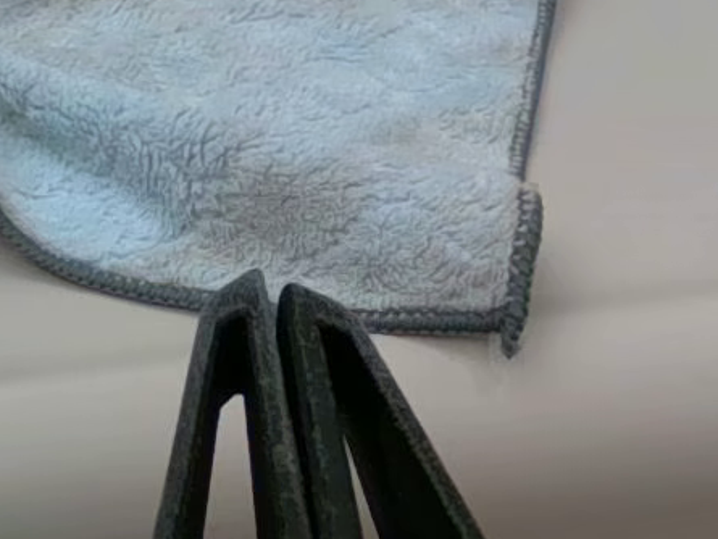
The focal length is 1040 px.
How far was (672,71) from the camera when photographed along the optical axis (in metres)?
0.312

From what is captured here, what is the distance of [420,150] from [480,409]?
0.271 feet

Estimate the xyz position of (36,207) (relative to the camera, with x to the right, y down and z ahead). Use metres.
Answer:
(-0.077, -0.015, 0.242)

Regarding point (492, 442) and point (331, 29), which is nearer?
point (492, 442)

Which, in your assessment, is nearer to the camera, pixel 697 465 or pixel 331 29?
pixel 697 465

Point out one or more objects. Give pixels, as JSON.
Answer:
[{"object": "pale-blue towel", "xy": [171, 94]}]

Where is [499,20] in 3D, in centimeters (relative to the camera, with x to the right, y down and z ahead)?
(4.0, -7.3, 32.3)

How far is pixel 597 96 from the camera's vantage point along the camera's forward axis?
30.3 cm

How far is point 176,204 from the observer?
24.4cm

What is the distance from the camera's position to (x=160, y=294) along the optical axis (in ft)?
0.760

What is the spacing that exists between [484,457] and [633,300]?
52 millimetres

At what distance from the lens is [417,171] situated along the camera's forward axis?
240 millimetres

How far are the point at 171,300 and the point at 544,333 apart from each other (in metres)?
0.081

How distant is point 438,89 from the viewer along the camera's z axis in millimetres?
297

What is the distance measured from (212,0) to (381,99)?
73 mm

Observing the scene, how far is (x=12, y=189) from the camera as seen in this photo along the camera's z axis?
0.241 m

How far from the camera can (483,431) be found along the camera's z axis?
0.211 meters
